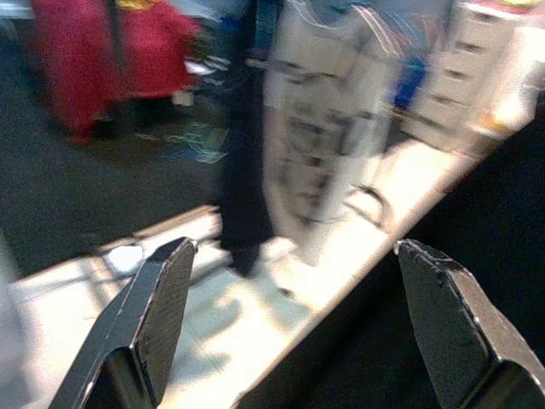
How far does the camera sit from pixel (x=441, y=309)? Roughly is fine. ~3 inches
Next, the distance between pixel (x=448, y=307) and pixel (x=114, y=342). Roughly is fine. ~3 inches
Check which of pixel (x=190, y=394) and pixel (x=434, y=292) is farther from the camera. pixel (x=190, y=394)
